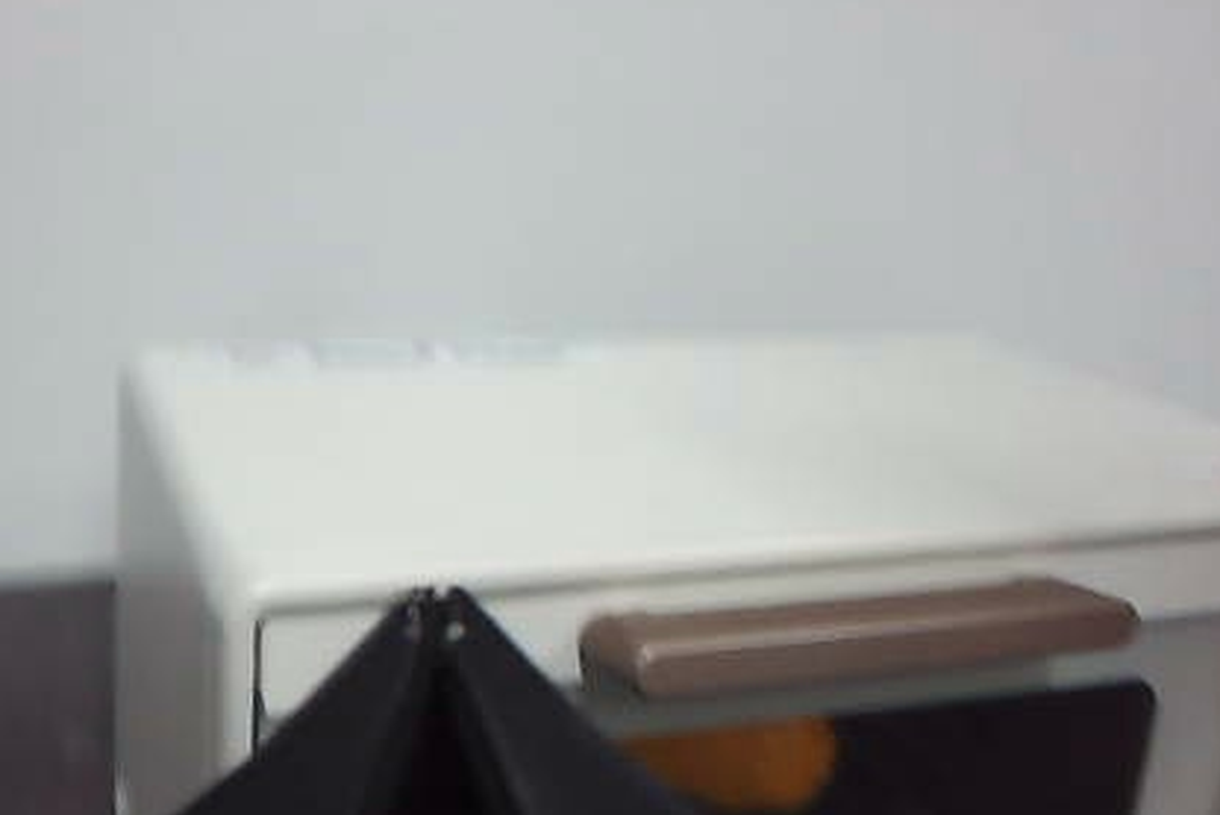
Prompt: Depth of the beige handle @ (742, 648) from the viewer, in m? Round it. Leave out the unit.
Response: 0.29

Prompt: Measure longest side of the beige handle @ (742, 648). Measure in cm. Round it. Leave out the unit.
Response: 14

